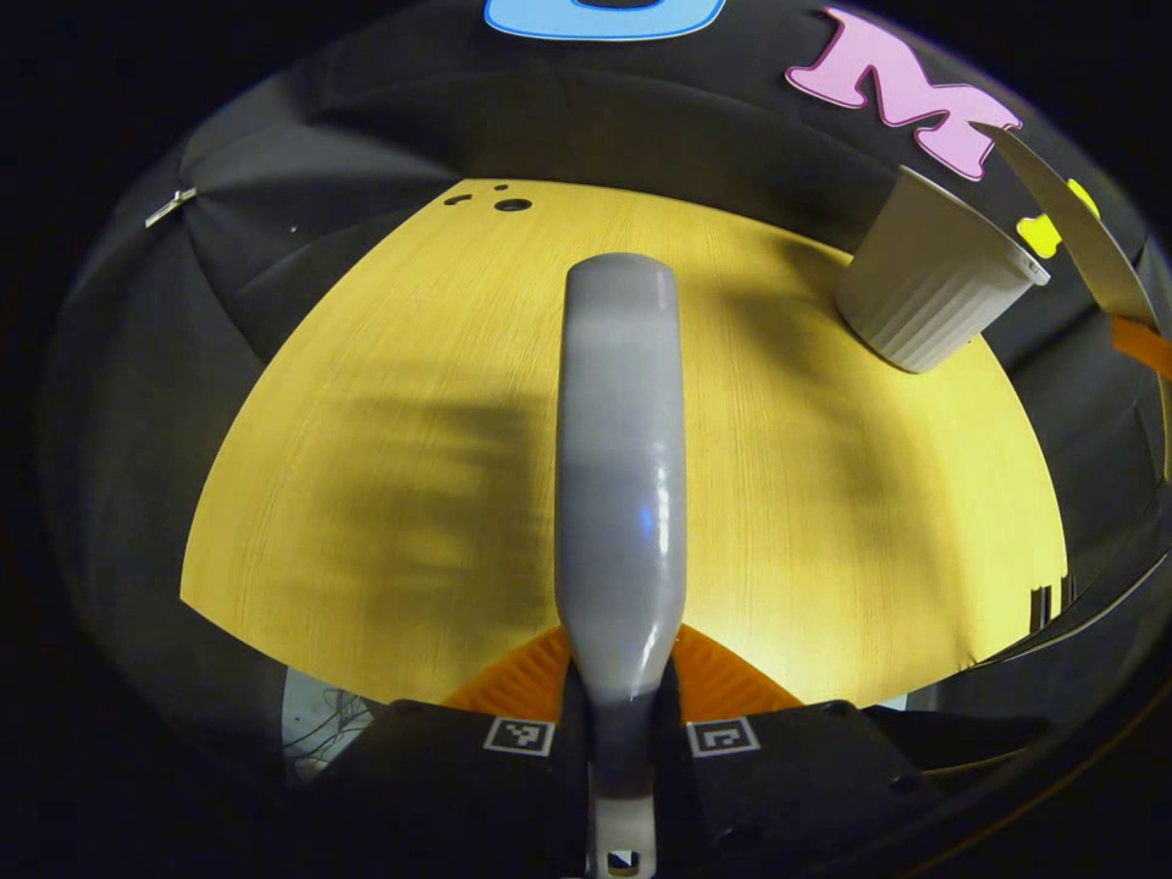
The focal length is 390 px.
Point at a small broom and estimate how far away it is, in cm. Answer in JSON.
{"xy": [622, 464], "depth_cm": 11.1}
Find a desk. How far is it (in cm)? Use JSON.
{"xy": [355, 488], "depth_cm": 21.8}
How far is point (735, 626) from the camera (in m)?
0.21
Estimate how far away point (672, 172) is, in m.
0.46
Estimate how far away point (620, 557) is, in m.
0.10
